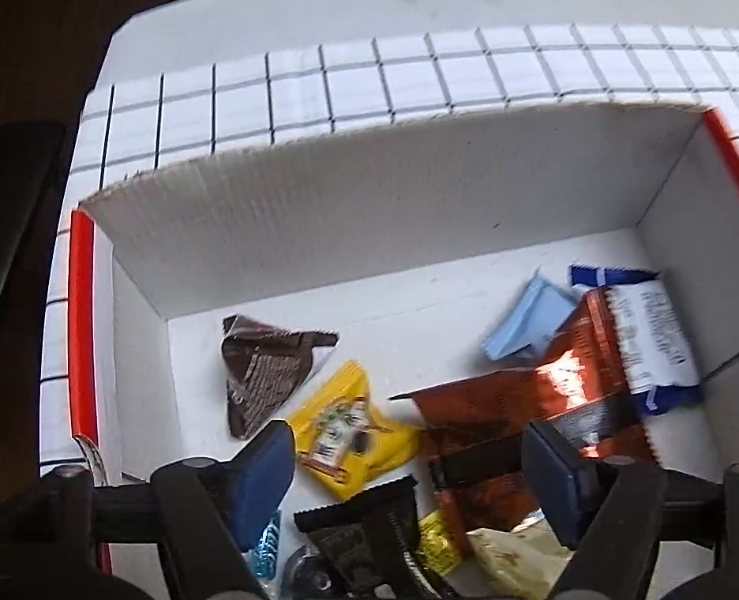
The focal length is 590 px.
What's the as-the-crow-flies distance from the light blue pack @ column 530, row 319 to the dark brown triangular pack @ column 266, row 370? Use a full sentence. Going straight from the light blue pack @ column 530, row 319 to the dark brown triangular pack @ column 266, row 370 covers 12.5 cm.
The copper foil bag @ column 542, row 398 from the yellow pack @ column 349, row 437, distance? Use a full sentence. The real-world distance between the copper foil bag @ column 542, row 398 and the yellow pack @ column 349, row 437 is approximately 8.7 cm.
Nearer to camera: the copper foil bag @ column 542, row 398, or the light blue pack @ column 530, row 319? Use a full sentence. In the comparison between the copper foil bag @ column 542, row 398 and the light blue pack @ column 530, row 319, the closer to the camera is the copper foil bag.
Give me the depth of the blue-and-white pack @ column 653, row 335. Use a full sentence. The blue-and-white pack @ column 653, row 335 appears at a camera distance of 26.9 cm.
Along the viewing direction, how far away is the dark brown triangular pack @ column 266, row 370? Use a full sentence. The dark brown triangular pack @ column 266, row 370 has a depth from the camera of 26.2 cm.
